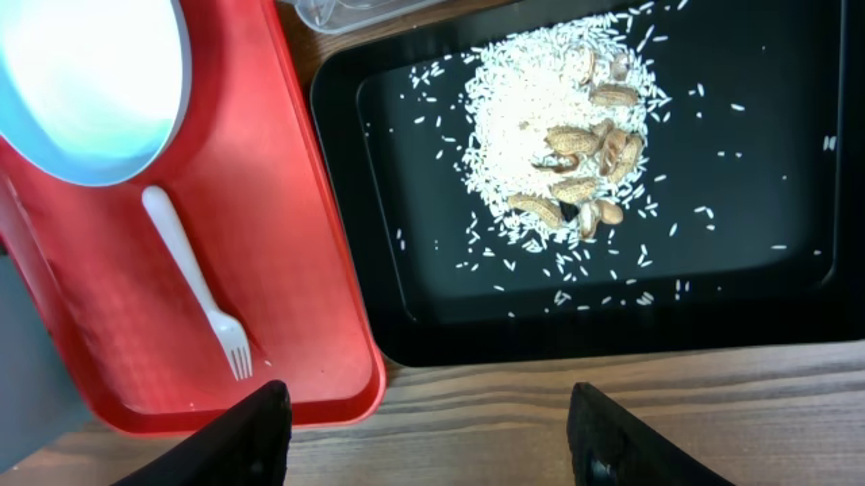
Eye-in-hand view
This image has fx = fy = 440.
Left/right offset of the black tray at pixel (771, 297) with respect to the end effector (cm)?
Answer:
right 19.2 centimeters
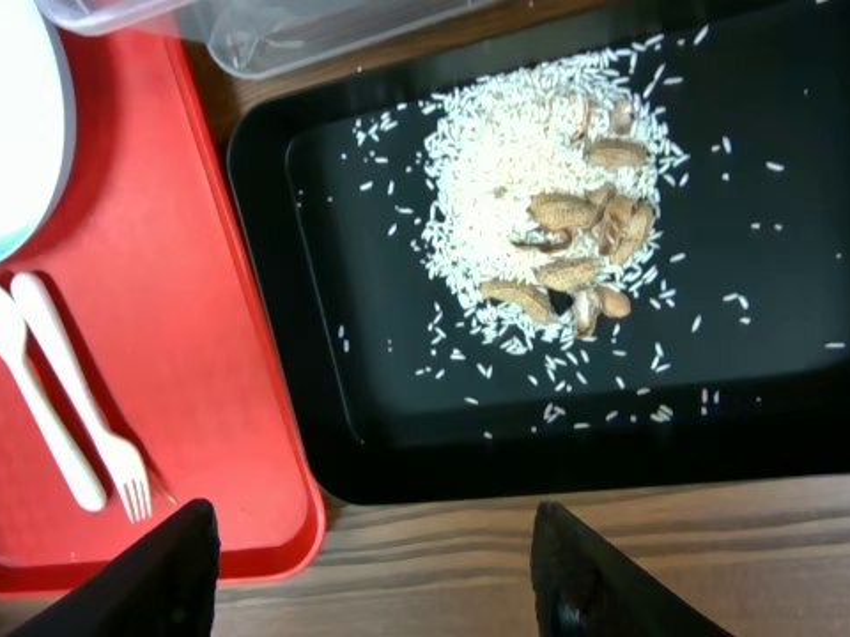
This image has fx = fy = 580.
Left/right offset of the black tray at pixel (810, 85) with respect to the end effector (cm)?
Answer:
right 16.6 centimeters
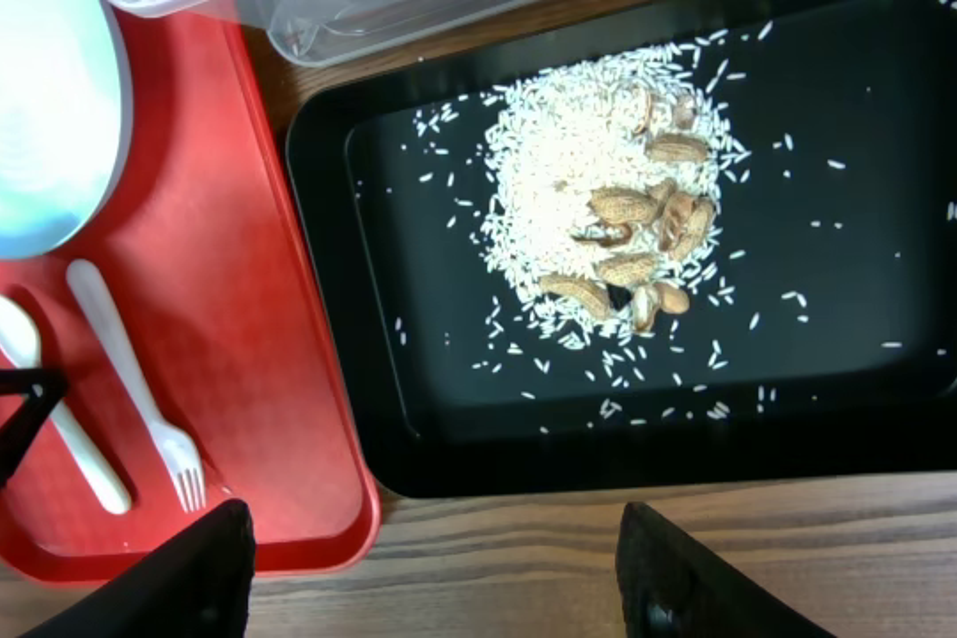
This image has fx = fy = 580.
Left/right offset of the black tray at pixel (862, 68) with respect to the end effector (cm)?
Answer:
right 16.2 centimeters
